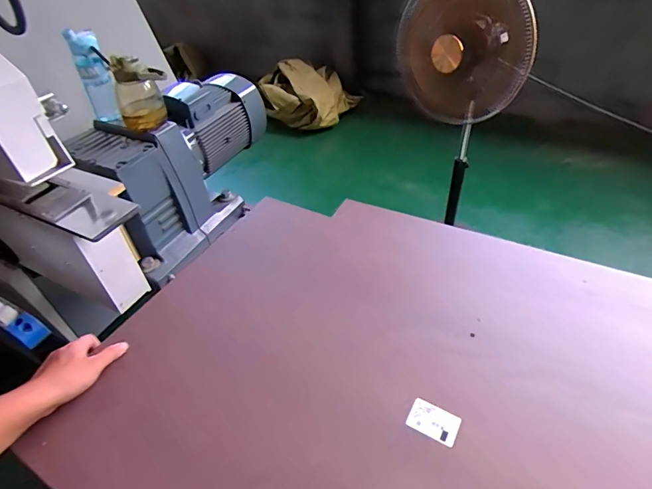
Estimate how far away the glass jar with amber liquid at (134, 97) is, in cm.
126.5
